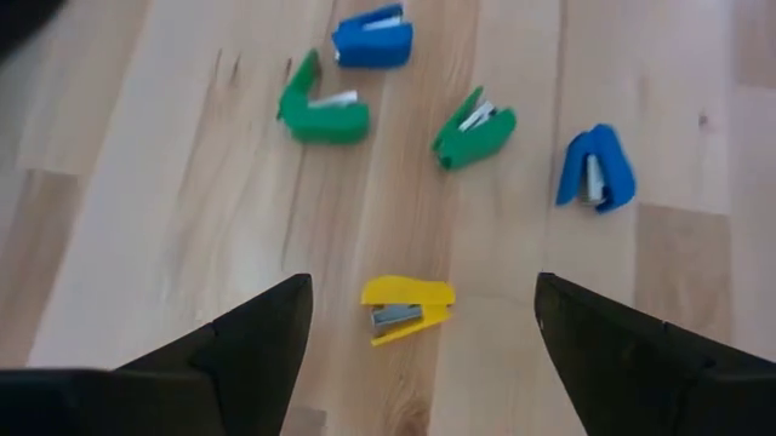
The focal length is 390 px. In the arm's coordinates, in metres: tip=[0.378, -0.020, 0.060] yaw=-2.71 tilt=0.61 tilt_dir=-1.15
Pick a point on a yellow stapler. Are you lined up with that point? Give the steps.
Yellow stapler: pixel (408, 300)
Where the gripper would land, going straight down: (414, 302)
Gap right in the picture: about -0.003 m
Gap up in the picture: about 0.000 m
Picture right, in the arm's axes = (cos(yaw), sin(yaw)) = (cos(-2.71), sin(-2.71)) = (-0.908, -0.418)
Picture up, in the arm's axes = (-sin(yaw), cos(yaw)) = (0.418, -0.908)
Move = gap right * picture right + gap up * picture up = -0.003 * (-0.908, -0.418) + 0.000 * (0.418, -0.908) = (0.003, 0.001) m
Goal = tip + move = (0.378, -0.020) + (0.003, 0.001) = (0.381, -0.019) m
Length of the move = sqrt(0.003^2 + 0.001^2) = 0.003 m
Lined up (within 0.02 m)? 0.003 < 0.02, so yes
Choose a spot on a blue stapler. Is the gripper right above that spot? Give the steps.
Blue stapler: pixel (597, 167)
Where the gripper would land, going straight down: (414, 302)
Gap right in the picture: about 0.085 m
Gap up in the picture: about 0.060 m
Picture right, in the arm's axes = (cos(yaw), sin(yaw)) = (cos(-2.71), sin(-2.71)) = (-0.908, -0.418)
Picture up, in the arm's axes = (-sin(yaw), cos(yaw)) = (0.418, -0.908)
Move = gap right * picture right + gap up * picture up = 0.085 * (-0.908, -0.418) + 0.060 * (0.418, -0.908) = (-0.052, -0.090) m
Goal = tip + move = (0.378, -0.020) + (-0.052, -0.090) = (0.326, -0.110) m
Length of the move = sqrt((-0.052)^2 + (-0.090)^2) = 0.104 m
Lined up (within 0.02 m)? 0.104 >= 0.02, so no
